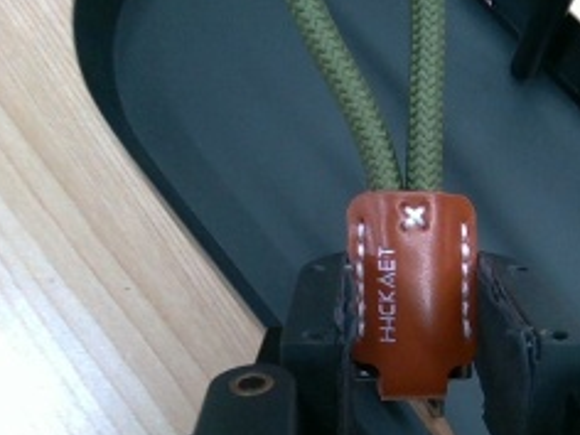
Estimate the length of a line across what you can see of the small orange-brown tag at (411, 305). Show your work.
Real span ≈ 3.6 cm
Edge pixels: (411, 192), (411, 396)
Span in pixels = 396 - 192 = 204 px
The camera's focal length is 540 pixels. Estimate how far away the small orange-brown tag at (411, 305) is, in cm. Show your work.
Depth = focal length × real span / span in pixels = 540 × 3.6 / 204 = 9.5 cm
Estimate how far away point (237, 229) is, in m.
0.212
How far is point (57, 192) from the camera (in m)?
0.218
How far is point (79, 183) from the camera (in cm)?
21.8
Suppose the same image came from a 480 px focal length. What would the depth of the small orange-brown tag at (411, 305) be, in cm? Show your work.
Depth = focal length × real span / span in pixels = 480 × 3.6 / 204 = 8.5 cm
